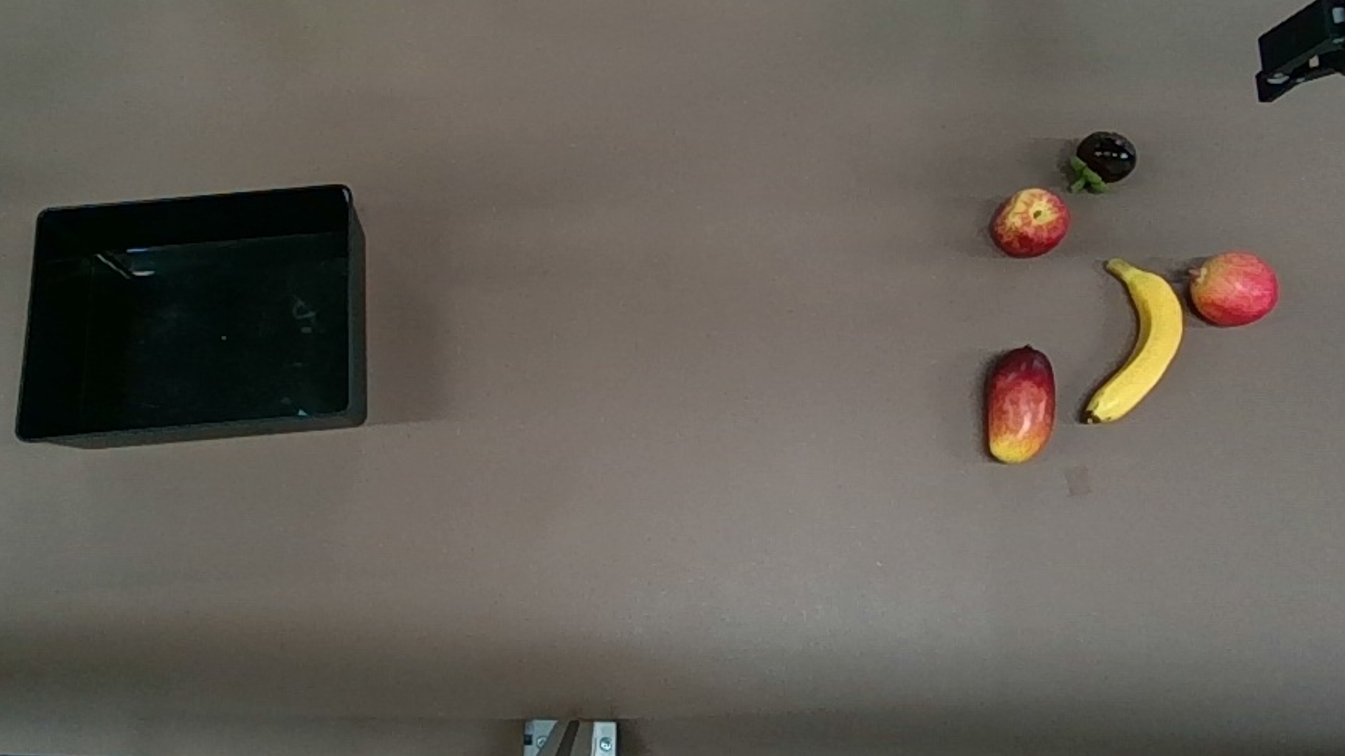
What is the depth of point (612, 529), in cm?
102.9
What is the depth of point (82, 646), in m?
0.993
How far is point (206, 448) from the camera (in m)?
1.051
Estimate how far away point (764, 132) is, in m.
1.177
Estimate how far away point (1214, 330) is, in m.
1.098
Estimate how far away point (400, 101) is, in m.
1.187
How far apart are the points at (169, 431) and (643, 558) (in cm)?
51.0
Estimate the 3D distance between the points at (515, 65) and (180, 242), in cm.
43.2
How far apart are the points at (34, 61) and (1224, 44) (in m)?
1.422
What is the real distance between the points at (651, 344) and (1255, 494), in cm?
64.0
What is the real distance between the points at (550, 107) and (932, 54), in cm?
46.0
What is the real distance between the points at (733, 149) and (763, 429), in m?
0.326
